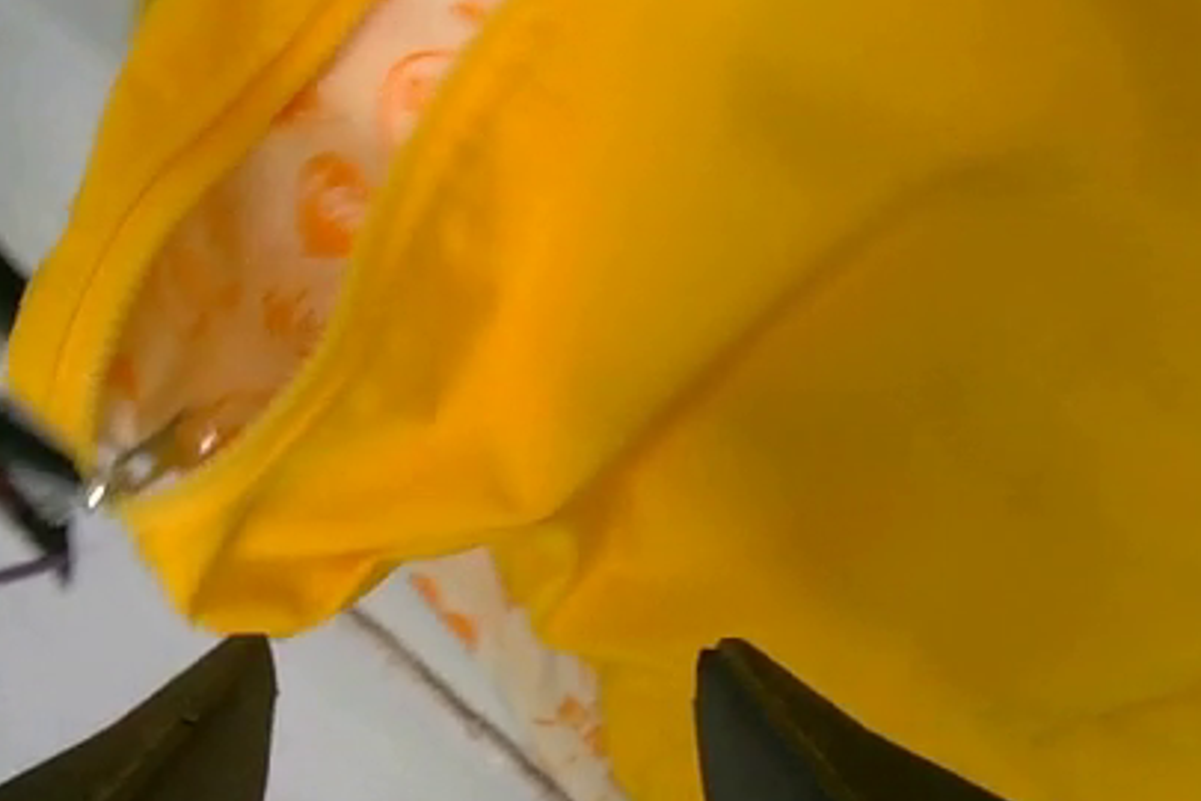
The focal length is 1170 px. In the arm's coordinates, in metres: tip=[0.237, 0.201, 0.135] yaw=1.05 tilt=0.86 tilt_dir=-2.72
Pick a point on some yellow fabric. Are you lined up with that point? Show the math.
Yellow fabric: pixel (894, 271)
Going straight down, the gripper lands at: (921, 411)
Offset right in the picture ≈ -0.008 m
Offset up in the picture ≈ 0.028 m
Picture right, in the arm's axes = (cos(yaw), sin(yaw)) = (cos(1.05), sin(1.05)) = (0.498, 0.867)
Picture up, in the arm's axes = (-sin(yaw), cos(yaw)) = (-0.867, 0.498)
Move = offset right · picture right + offset up · picture up = -0.008 · (0.498, 0.867) + 0.028 · (-0.867, 0.498) = (-0.028, 0.007) m
Target = tip + move = (0.237, 0.201) + (-0.028, 0.007) = (0.209, 0.208) m
Distance to move = √((-0.028)² + 0.007²) = 0.029 m
Lined up (within 0.02 m)? 0.029 ≥ 0.02, so no
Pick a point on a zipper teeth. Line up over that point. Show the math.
Zipper teeth: pixel (143, 464)
Going straight down, the gripper lands at: (921, 411)
Offset right in the picture ≈ -0.139 m
Offset up in the picture ≈ -0.021 m
Picture right, in the arm's axes = (cos(yaw), sin(yaw)) = (cos(1.05), sin(1.05)) = (0.498, 0.867)
Picture up, in the arm's axes = (-sin(yaw), cos(yaw)) = (-0.867, 0.498)
Move = offset right · picture right + offset up · picture up = -0.139 · (0.498, 0.867) + (-0.021) · (-0.867, 0.498) = (-0.051, -0.131) m
Target = tip + move = (0.237, 0.201) + (-0.051, -0.131) = (0.186, 0.070) m
Distance to move = √((-0.051)² + (-0.131)²) = 0.141 m
Lined up before the move (within 0.02 m)? 0.141 ≥ 0.02, so no
